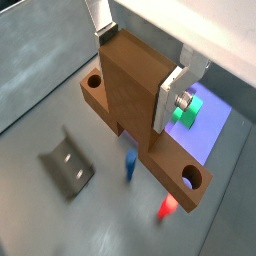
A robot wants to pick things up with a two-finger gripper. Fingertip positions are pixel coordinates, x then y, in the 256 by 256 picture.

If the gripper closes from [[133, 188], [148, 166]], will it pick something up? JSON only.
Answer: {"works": false, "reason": "misses"}

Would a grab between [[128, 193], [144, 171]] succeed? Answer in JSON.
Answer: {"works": false, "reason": "misses"}

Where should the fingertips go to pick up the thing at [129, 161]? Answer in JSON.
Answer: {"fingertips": [[120, 162], [139, 165]]}

